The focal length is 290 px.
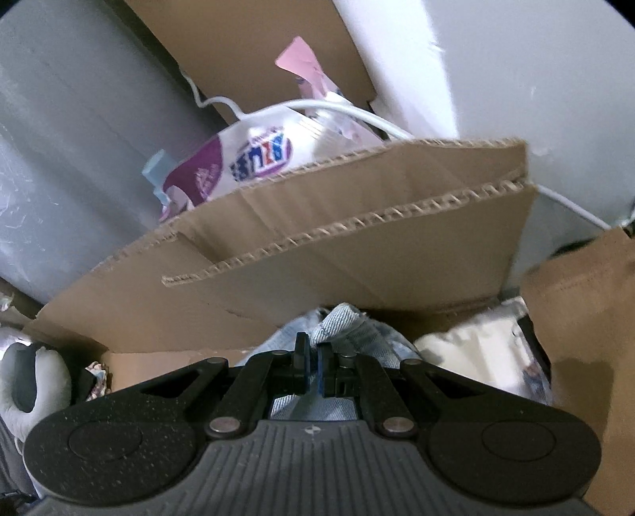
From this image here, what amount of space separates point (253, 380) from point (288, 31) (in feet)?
1.50

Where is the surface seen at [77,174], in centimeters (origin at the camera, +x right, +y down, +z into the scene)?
(-27.0, -11.0, 24.5)

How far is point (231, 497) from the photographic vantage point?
0.120 ft

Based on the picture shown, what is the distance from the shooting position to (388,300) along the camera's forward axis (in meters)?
0.24

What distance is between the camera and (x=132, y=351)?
0.53 m

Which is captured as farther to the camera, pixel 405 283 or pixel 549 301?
pixel 405 283

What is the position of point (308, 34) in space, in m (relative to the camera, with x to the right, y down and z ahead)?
(-0.007, -0.351, 0.335)

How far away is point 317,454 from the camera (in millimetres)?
48

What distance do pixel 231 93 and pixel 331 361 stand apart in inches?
18.04

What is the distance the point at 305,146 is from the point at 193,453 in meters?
0.20

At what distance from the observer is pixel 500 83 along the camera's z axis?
4.13 inches

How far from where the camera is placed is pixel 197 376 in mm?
80

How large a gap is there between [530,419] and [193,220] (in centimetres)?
24.7

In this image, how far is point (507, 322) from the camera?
23.8 cm

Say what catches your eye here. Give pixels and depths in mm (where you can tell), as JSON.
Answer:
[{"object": "white cable", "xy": [357, 115]}, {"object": "purple-and-white packet", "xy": [238, 159], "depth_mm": 230}, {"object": "brown cloth", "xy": [587, 337]}]

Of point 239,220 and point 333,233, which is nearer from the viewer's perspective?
point 333,233

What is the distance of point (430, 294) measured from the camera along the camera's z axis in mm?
227

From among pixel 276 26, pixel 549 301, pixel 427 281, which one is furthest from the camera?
pixel 276 26
